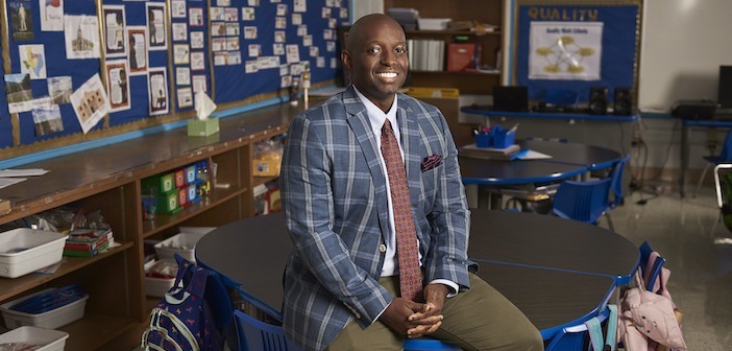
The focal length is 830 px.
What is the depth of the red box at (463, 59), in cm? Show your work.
Edge pixels: (446, 56), (476, 56)
Real size ~ 28.9 cm
Apparent size = 476 - 446 = 30 px
Distance from the camera = focal length * real size / apparent size = 830 * 28.9 / 30 = 799.6 cm
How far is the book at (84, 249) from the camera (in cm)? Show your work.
Edge pixels: (64, 249), (109, 248)
Real size ~ 18.2 cm
Apparent size = sqrt((109 - 64)**2 + (249 - 248)**2) = 45 px
Distance from the camera = focal length * real size / apparent size = 830 * 18.2 / 45 = 335.7 cm
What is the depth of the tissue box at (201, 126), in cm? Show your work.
Edge pixels: (186, 129), (219, 126)
Real size ~ 18.1 cm
Apparent size = sqrt((219 - 186)**2 + (129 - 126)**2) = 33 px
Distance from the camera = focal length * real size / apparent size = 830 * 18.1 / 33 = 455.2 cm
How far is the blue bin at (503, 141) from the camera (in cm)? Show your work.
Edge pixels: (492, 142), (515, 139)
Real size ~ 12.7 cm
Apparent size = sqrt((515 - 492)**2 + (142 - 139)**2) = 23 px
Distance from the camera = focal length * real size / apparent size = 830 * 12.7 / 23 = 458.3 cm
